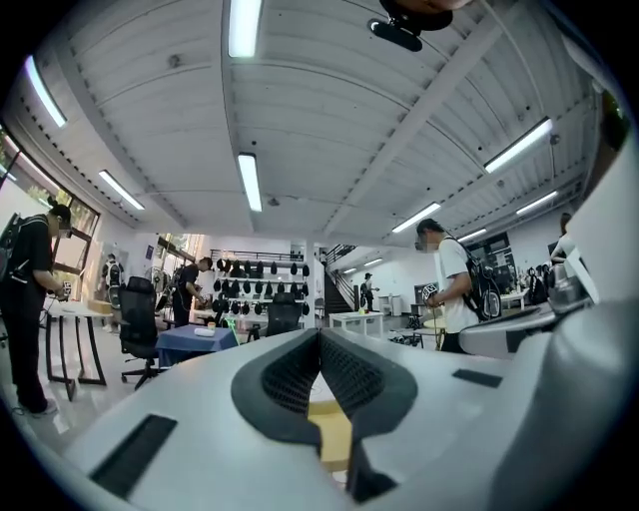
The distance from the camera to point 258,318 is 272 cm.
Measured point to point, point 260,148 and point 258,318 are 289 cm apart.
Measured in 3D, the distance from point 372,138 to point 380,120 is 27 cm.
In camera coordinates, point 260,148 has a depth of 169 cm.
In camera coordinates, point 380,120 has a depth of 134 cm.
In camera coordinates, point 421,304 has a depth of 394 cm.
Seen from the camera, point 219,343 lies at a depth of 111 cm.
